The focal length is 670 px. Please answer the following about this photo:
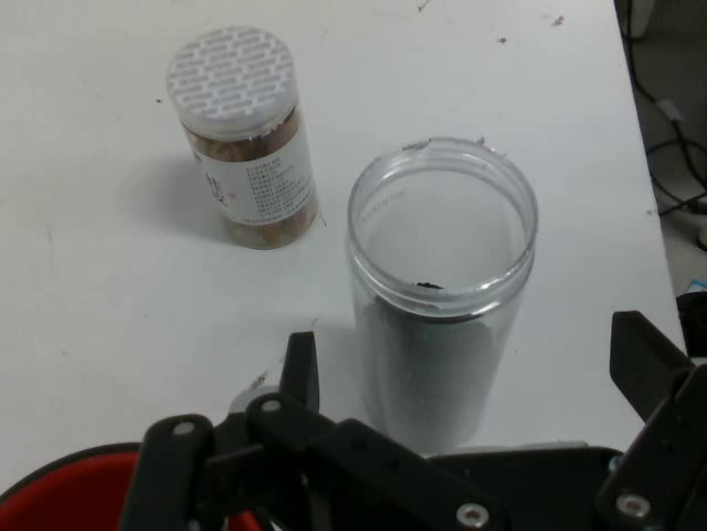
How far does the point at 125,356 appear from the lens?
38.6cm

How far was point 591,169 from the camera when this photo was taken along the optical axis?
1.421 feet

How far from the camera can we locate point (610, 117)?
454 millimetres

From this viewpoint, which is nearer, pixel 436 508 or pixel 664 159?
pixel 436 508

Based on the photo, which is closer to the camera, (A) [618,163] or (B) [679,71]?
(A) [618,163]

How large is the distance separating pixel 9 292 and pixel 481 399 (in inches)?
11.49

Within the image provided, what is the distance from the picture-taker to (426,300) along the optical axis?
0.205 m

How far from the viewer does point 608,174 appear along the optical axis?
1.414 feet

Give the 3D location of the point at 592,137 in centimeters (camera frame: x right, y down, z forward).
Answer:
(15.8, -8.5, 44.7)

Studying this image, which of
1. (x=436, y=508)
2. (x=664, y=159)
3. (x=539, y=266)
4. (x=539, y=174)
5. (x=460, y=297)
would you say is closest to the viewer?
(x=436, y=508)

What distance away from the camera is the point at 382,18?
0.519m

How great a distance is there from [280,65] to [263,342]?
0.504 feet

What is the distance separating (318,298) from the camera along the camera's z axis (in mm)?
398

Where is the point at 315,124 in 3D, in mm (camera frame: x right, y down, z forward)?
(-28, -99, 468)

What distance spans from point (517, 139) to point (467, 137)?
0.108 ft

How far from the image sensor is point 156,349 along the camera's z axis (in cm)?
38.7

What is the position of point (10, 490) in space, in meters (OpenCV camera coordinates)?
(-0.149, 0.098, 0.291)

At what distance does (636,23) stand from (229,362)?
1.122 m

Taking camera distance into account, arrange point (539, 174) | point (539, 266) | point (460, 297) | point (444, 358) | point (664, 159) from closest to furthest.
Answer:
point (460, 297) → point (444, 358) → point (539, 266) → point (539, 174) → point (664, 159)

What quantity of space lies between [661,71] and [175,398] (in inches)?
44.24

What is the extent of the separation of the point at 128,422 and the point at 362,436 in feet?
0.935

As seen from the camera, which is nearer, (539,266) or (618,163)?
(539,266)

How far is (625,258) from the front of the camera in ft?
1.309
